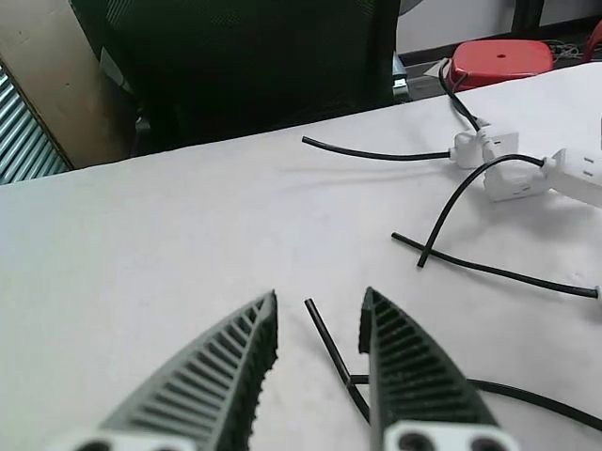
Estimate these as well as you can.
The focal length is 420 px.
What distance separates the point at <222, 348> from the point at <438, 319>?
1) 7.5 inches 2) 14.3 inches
1
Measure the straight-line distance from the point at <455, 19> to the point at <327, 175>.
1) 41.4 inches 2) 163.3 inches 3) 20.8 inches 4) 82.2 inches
4
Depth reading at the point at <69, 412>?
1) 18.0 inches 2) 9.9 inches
2
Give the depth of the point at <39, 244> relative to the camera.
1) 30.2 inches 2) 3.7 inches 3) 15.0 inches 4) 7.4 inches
3
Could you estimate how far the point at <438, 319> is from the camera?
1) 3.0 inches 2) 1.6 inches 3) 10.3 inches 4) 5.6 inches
3
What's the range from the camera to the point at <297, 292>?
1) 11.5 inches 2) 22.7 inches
1
